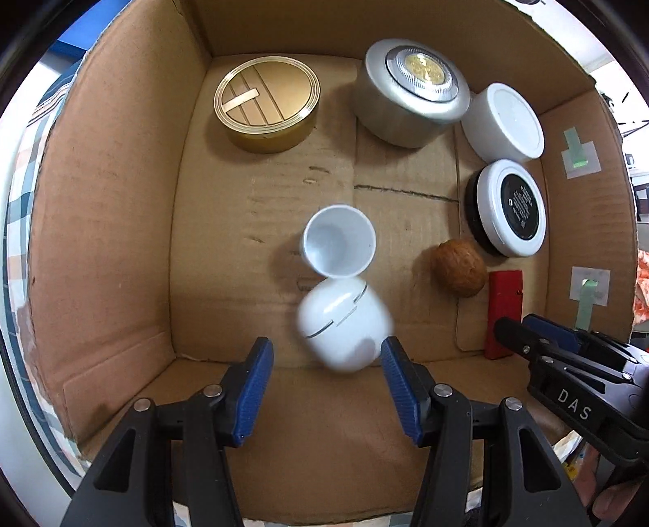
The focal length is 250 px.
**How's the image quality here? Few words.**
Evenly lit and mostly sharp, with wide-angle distortion

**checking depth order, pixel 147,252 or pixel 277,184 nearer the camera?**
pixel 147,252

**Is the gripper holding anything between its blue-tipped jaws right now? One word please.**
No

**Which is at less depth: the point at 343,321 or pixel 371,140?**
the point at 343,321

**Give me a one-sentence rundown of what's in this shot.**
A gripper with blue-padded jaws reaches into an open cardboard box holding several jars and containers, a small white cup, a rounded white object, a brown nut-like object and a red block.

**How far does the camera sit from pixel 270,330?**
about 0.153 m

